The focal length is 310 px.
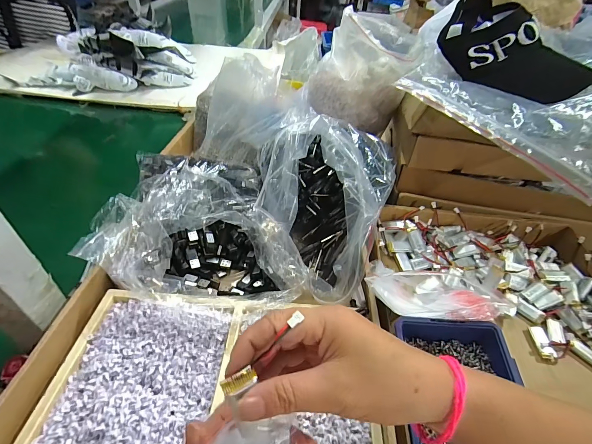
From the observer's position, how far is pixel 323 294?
0.432 meters

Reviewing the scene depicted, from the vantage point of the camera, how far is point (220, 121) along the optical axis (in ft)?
1.905

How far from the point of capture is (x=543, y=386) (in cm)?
37.1

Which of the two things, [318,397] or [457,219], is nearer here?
[318,397]

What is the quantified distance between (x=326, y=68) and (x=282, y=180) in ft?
0.940

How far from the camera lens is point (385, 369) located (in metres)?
0.167

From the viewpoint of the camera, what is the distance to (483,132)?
1.240ft

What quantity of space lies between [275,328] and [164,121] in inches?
39.73

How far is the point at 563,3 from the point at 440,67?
1.536 meters

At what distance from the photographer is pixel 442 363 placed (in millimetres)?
180

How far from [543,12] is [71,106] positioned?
6.301ft

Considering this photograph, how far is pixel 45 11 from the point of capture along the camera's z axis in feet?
3.880

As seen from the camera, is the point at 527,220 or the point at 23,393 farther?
the point at 527,220

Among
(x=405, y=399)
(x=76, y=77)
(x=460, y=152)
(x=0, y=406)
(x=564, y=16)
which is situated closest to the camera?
(x=405, y=399)

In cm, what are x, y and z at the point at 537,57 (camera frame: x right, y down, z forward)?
(36.2, -24.7, 43.9)

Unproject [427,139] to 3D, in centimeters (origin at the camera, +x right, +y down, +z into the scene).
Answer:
(21.1, -13.3, 48.1)

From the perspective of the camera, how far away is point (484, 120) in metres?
0.397

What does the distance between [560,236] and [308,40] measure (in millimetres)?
1711

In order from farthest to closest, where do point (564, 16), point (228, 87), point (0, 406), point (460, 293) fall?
1. point (564, 16)
2. point (228, 87)
3. point (460, 293)
4. point (0, 406)

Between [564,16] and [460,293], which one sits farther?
[564,16]

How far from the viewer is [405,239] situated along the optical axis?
0.502 m

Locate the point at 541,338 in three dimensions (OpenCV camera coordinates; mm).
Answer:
(327, 154, 391)

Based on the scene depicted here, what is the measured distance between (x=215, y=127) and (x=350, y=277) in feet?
1.221
